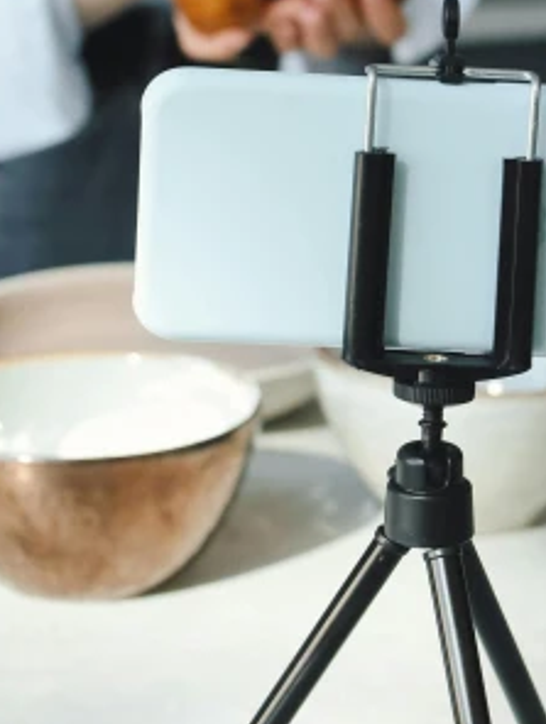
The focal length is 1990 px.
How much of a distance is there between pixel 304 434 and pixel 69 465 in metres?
0.27

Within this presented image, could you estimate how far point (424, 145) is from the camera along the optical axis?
0.50 metres

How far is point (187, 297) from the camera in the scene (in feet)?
1.72

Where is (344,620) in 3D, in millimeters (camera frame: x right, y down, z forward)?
(20, 71, 559)

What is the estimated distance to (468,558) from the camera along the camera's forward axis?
1.84 feet

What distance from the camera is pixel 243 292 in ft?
1.71

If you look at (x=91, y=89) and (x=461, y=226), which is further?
(x=91, y=89)

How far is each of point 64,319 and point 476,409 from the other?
31cm

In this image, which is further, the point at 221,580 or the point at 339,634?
the point at 221,580

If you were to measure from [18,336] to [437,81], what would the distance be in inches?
23.5

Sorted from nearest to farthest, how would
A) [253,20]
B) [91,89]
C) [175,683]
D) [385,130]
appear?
[385,130]
[175,683]
[253,20]
[91,89]

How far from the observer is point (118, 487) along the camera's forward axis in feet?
2.57

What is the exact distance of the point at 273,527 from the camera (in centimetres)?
91

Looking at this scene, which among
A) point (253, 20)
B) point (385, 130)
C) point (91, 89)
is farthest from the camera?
point (91, 89)

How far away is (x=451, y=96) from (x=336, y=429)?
1.38 feet

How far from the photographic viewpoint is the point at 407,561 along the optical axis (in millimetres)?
851

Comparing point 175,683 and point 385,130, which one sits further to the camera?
point 175,683

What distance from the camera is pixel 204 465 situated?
79 cm

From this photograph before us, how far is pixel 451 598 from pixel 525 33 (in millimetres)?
2033

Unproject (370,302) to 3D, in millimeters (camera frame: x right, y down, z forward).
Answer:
(25, -15, 507)

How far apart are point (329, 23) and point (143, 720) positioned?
26.1 inches

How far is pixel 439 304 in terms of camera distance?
1.68 feet

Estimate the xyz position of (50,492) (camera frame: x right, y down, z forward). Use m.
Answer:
(-0.09, 0.05, 0.78)
